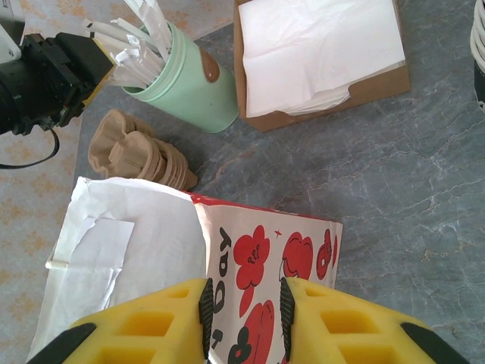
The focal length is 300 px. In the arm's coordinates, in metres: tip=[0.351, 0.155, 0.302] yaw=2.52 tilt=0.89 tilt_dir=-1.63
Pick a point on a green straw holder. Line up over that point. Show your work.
Green straw holder: at (193, 86)
Spot straight below the gripper: (389, 266)
Error right in the image ~ -0.196 m
Error up in the image ~ 0.232 m
Image right, in the arm's axes = (cos(yaw), sin(yaw)) = (cos(2.52), sin(2.52)) = (-0.813, 0.582)
Image up, in the arm's axes = (-sin(yaw), cos(yaw)) = (-0.582, -0.813)
Move = error right * image right + error up * image up = -0.196 * (-0.813, 0.582) + 0.232 * (-0.582, -0.813) = (0.024, -0.303) m
Goal = tip + move = (0.351, 0.155) + (0.024, -0.303) = (0.375, -0.148) m
Distance to move = sqrt(0.024**2 + (-0.303)**2) = 0.304 m
Lined up before moving (within 0.02 m)? 0.304 >= 0.02, so no
